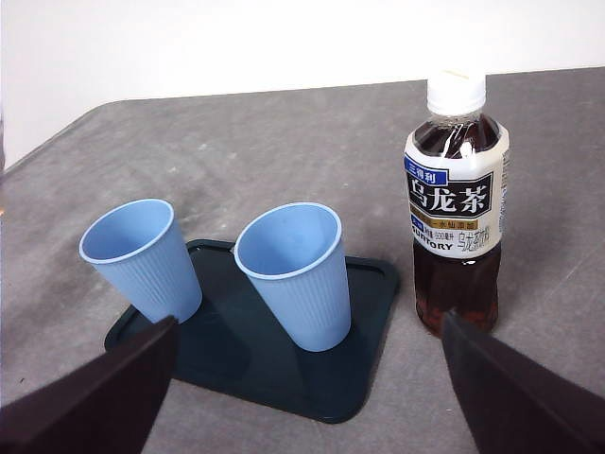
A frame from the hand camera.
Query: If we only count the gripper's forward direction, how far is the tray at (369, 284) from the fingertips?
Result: 24.8 centimetres
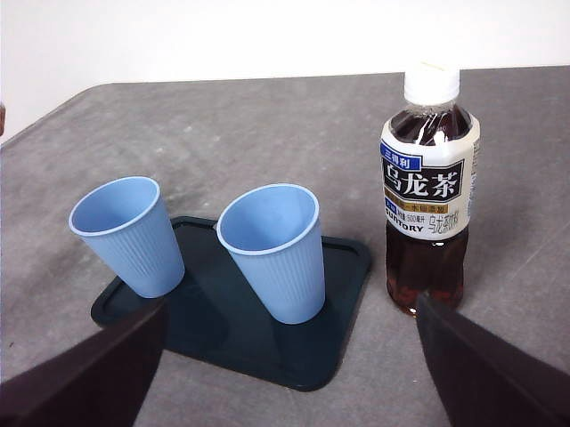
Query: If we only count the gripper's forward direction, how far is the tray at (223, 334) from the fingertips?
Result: 19.6 centimetres
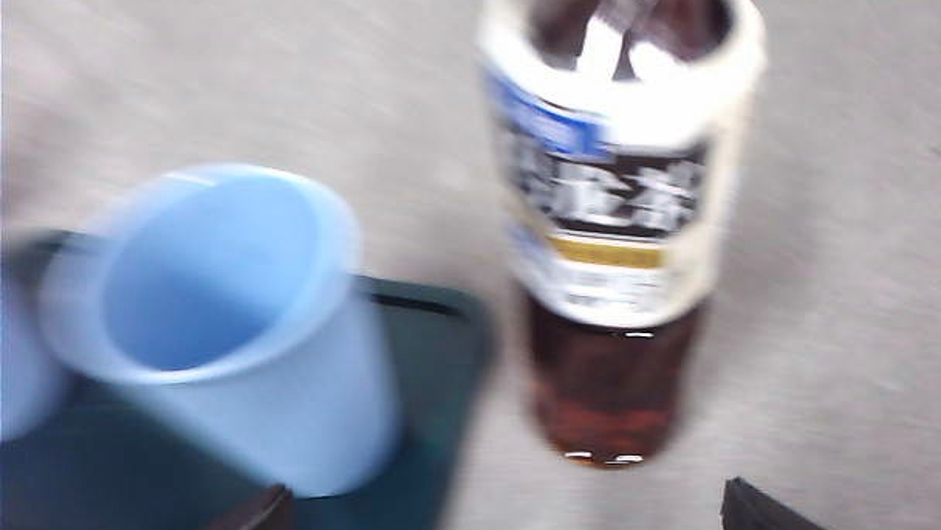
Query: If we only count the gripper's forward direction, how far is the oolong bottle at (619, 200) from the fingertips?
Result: 4.8 centimetres
